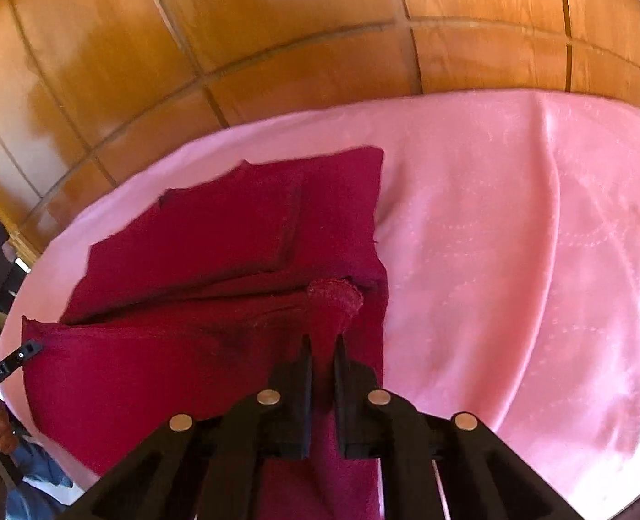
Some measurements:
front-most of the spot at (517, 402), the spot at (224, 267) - the spot at (517, 402)
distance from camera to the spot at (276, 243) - 20.5 cm
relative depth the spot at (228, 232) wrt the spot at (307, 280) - 5.7 cm
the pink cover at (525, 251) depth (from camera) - 17.4 cm
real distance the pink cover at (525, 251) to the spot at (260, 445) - 21.3 cm
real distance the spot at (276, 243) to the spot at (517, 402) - 19.2 cm
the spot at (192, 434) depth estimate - 6.0 cm
